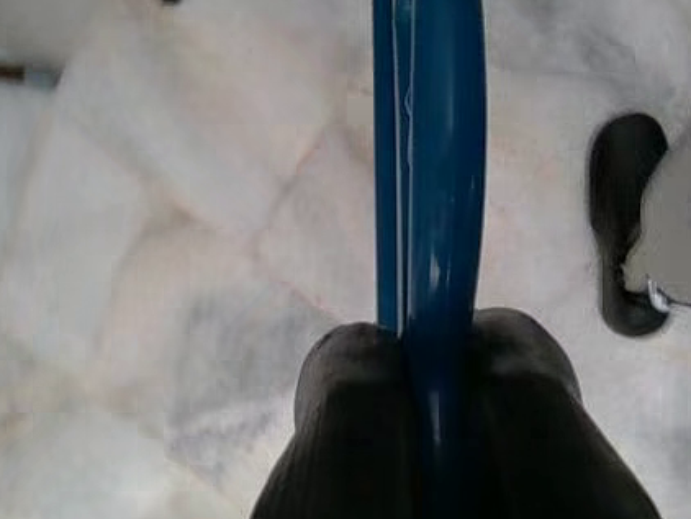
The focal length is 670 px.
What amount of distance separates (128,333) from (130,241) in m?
0.100

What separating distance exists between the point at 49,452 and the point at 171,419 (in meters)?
0.176

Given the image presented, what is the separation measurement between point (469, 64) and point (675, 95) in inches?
22.44

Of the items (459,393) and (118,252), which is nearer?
(459,393)

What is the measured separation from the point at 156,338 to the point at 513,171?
40.9 cm

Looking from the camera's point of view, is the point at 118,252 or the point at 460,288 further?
the point at 118,252

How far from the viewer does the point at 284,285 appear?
0.677 metres

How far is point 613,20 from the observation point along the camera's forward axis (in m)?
0.570

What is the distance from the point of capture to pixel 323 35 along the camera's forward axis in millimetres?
637

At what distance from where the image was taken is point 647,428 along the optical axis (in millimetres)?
596

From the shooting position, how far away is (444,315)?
0.075 meters

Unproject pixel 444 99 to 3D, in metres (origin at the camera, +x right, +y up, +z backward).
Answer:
(0.011, 0.017, -0.074)

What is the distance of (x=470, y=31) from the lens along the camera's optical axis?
0.247ft

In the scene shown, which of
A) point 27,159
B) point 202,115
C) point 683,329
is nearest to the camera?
point 683,329

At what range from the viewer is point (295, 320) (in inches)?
26.71

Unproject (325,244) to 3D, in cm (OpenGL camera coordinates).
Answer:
(-1.9, 1.4, -66.2)

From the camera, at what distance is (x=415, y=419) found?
0.234ft

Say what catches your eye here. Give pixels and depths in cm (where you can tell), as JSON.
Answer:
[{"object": "blue hanger", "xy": [431, 161]}, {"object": "marble floor", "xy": [95, 324], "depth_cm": 74.7}]
